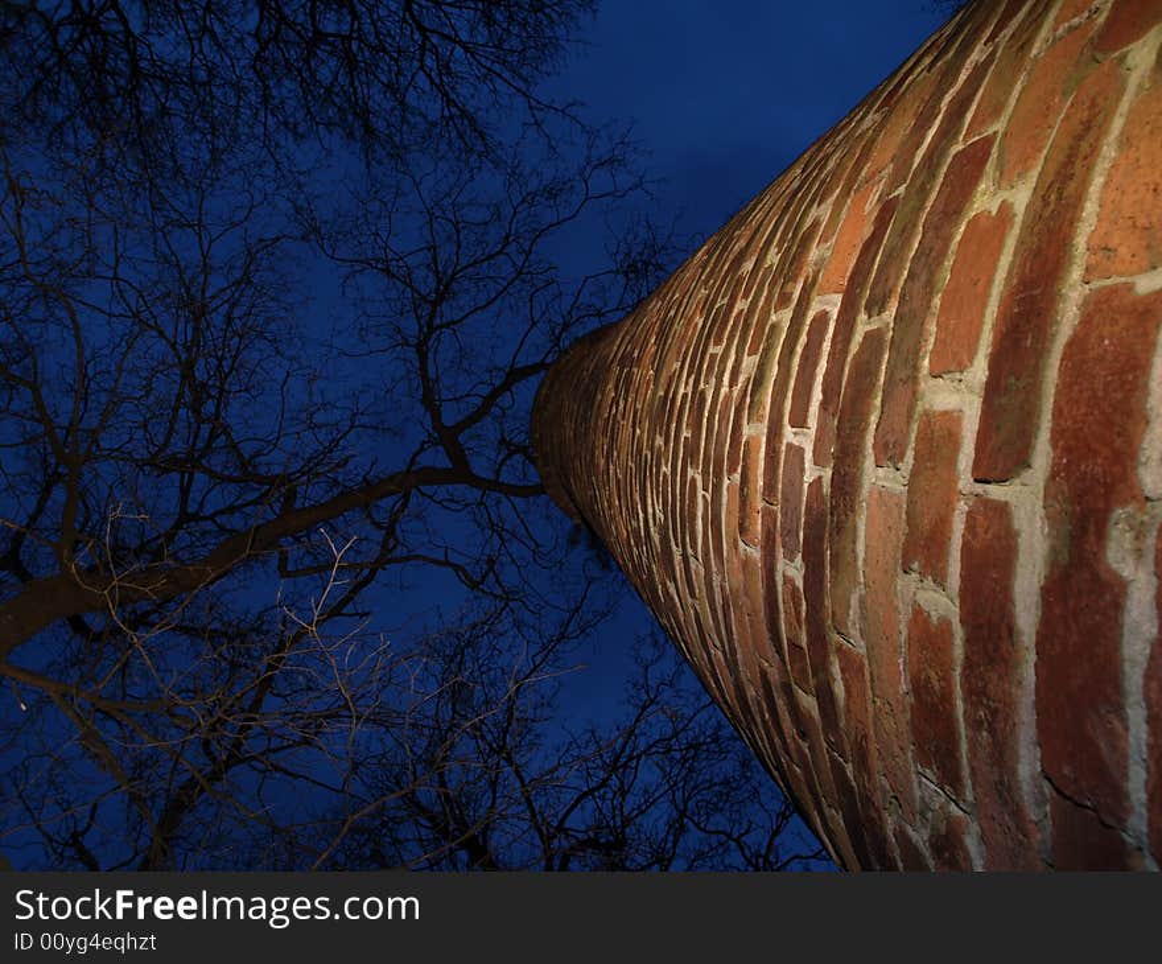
The red brick at (1041, 280) sits 20.2 in from the camera.
Straight-line distance, the red brick at (1041, 280) to the spot at (1158, 444): 4.7 in.
From where the picture was taken, the spot at (1072, 762) is about 19.5 in away.
Comparing the spot at (1005, 515) with the spot at (1158, 444), the object at greater depth is the spot at (1005, 515).
The spot at (1092, 749) appears at a camera distance of 18.9 in.
The distance of the spot at (1005, 515) from the spot at (1072, 762) is about 5.4 in.
